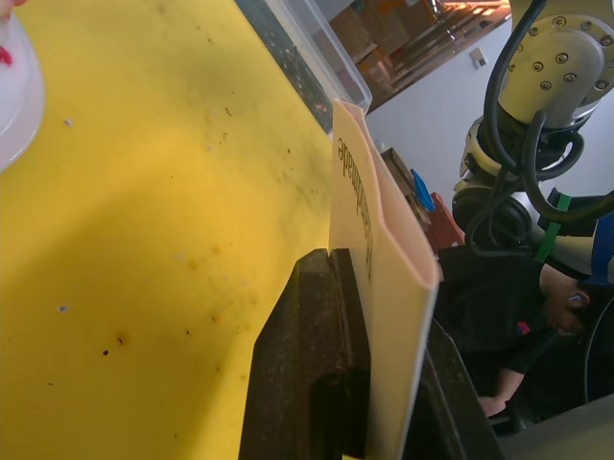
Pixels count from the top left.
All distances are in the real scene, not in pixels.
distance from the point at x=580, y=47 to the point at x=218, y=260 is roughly 21.2 centimetres
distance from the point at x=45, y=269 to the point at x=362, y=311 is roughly 10.0 centimetres
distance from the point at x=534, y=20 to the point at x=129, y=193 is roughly 21.1 centimetres
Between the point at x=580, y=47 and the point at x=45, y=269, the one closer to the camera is the point at x=45, y=269.
